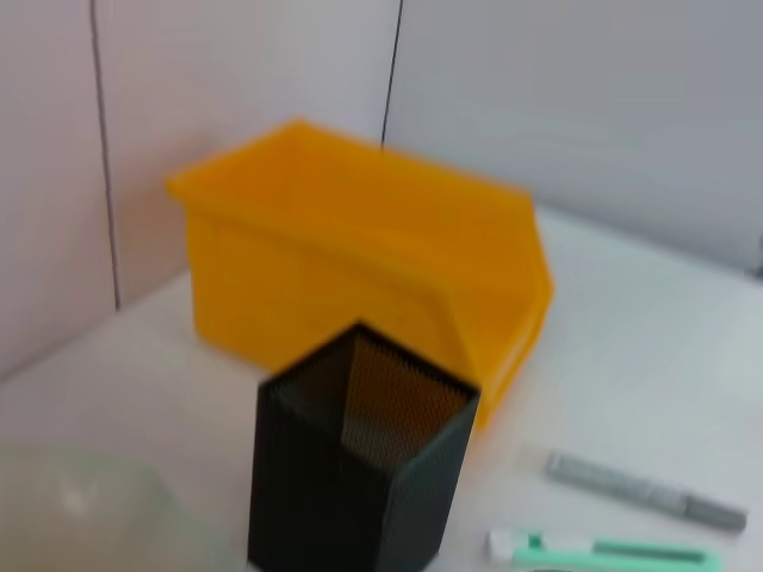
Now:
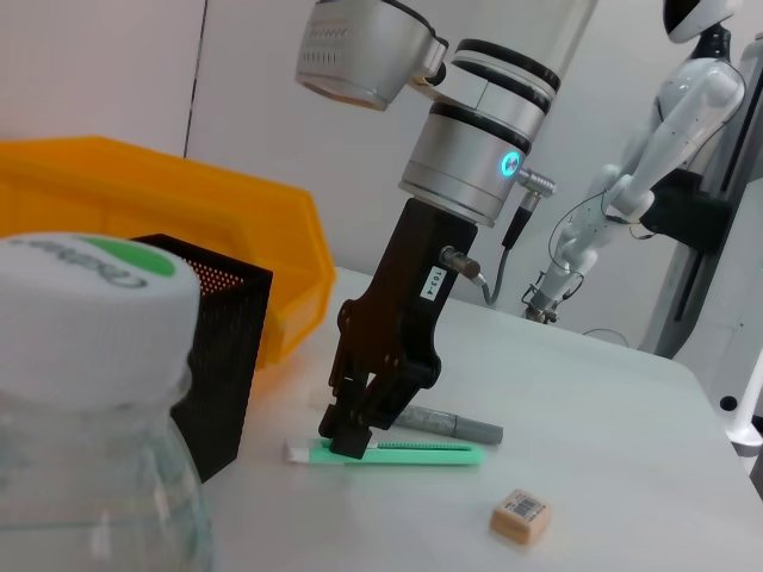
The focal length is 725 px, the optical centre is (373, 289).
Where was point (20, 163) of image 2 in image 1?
[221, 207]
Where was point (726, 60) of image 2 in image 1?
out of view
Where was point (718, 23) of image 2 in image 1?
out of view
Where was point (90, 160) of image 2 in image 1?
[292, 156]
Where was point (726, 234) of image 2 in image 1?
out of view
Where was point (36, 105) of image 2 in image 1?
[238, 92]
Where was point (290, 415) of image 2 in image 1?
[495, 479]
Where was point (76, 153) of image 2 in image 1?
[279, 152]
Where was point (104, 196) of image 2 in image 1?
[303, 246]
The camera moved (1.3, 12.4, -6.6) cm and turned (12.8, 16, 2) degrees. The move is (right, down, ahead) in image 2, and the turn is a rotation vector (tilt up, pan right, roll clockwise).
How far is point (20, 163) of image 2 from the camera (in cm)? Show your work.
Same point in image 1: (221, 207)
Lens distortion: small
Corrected for the turn = (221, 207) rotated by (-12.8, -16, -2) degrees = (-11, 380)
Disparity in y = 380 - 163 = 217 px
Pixels from centre = 380 - 289 = 91 px
Depth = (focal length × move down - pixels from centre × move ahead) / disparity = (725 × 12.4 - 91 × (-6.6)) / 217 = (8990 - (-600.6)) / 217 = 9590.6 / 217 = 44.2 cm
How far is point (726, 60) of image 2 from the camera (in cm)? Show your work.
Same point in image 1: out of view, so can't triangulate
Estimated depth ≈ 179.0 cm
